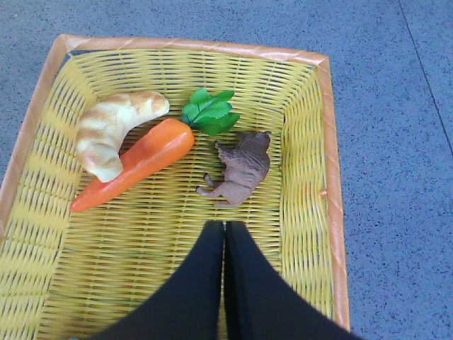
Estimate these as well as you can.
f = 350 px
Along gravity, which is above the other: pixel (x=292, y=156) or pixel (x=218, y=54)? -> pixel (x=218, y=54)
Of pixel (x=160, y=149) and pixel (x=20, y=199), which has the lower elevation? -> pixel (x=160, y=149)
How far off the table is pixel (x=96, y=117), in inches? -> 2.3 in
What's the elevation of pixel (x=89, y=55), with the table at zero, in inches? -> 2.3 in
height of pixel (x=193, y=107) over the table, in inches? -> 1.6 in
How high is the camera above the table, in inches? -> 14.4 in
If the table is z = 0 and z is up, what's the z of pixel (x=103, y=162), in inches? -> 2.6 in
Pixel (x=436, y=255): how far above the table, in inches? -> 0.0 in
